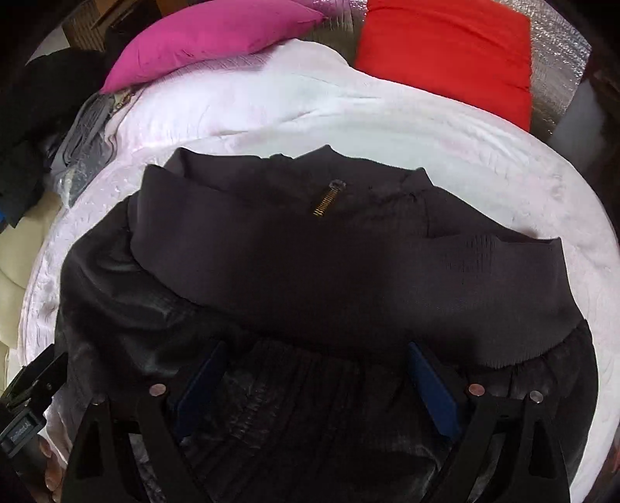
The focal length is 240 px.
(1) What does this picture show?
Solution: A dark garment with a wide ribbed band and a small zip lies on a white cloth-covered surface, with gripper parts in the foreground.
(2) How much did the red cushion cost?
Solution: I can't tell from a photo.
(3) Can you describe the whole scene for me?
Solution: A black or very dark garment with a ribbed band and a brass-coloured zip is spread over a white covering. Behind it are a pink cushion and a red cushion, with more dark and grey fabric piled at the left. Black gripper parts reach in along the bottom edge, and some fingers show at the lower left.
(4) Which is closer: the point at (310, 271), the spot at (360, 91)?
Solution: the point at (310, 271)
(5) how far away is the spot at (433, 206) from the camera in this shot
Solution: 0.156 metres
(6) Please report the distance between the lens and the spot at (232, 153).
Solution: 0.238 metres
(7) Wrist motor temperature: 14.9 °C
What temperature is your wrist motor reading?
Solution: 14.9 °C
